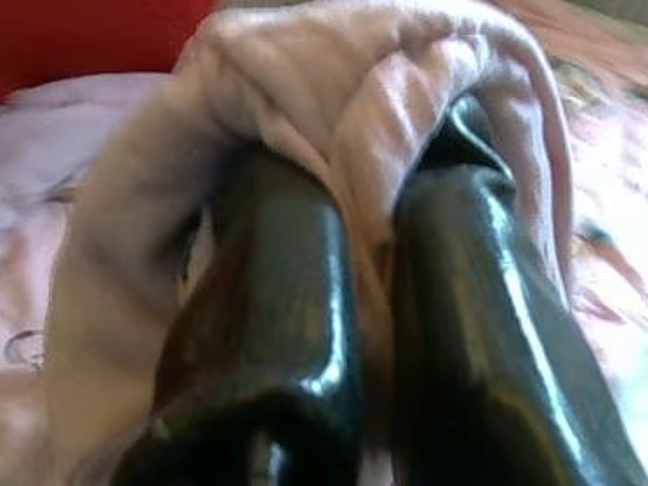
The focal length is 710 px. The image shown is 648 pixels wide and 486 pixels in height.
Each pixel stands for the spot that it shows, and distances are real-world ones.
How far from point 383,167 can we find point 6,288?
0.533 meters

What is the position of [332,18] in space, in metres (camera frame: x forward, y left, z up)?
(0.082, -0.001, 0.026)

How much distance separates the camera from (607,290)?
67.3 centimetres

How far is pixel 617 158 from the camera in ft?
3.025

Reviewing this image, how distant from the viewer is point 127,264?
97mm

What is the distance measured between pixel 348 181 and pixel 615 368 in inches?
25.17

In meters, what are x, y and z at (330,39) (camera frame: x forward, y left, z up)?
(0.080, -0.001, 0.023)

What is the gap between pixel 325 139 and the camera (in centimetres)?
7.6

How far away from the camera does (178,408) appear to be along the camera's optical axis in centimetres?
7.0

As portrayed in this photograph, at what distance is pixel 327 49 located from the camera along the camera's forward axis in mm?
79

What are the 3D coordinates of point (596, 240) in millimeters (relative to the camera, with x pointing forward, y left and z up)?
(766, -302, 3)

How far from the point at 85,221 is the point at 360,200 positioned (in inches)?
1.71

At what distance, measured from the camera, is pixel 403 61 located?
80mm

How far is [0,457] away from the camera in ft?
1.525

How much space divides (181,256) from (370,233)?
3.4 centimetres

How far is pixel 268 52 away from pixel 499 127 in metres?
0.036

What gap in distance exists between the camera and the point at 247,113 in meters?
0.080
